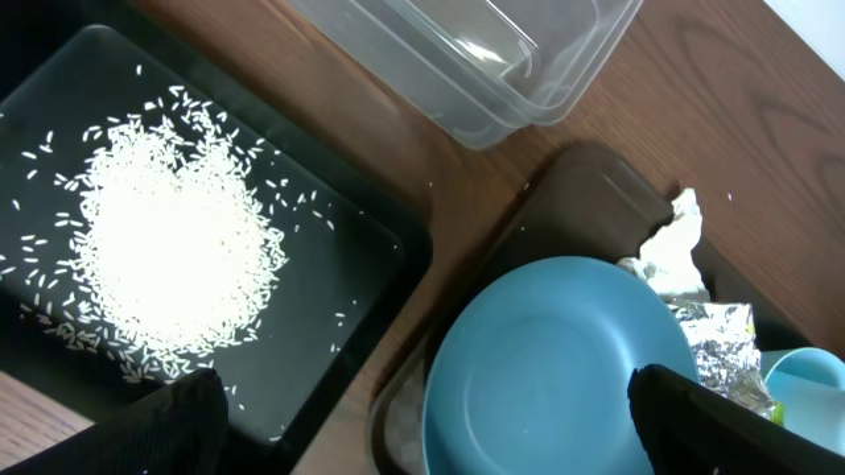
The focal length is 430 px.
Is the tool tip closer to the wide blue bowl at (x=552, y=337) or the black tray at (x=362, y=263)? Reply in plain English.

Of the wide blue bowl and the black tray at (x=362, y=263), the fingers are closer to the black tray.

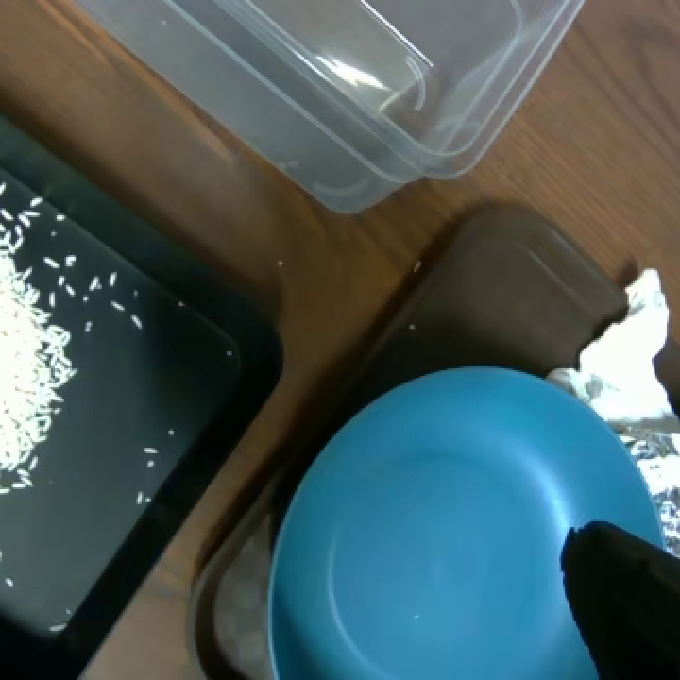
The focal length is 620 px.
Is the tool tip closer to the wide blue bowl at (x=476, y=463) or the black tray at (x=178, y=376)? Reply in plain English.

Of the wide blue bowl and the black tray at (x=178, y=376), the fingers are closer to the black tray.

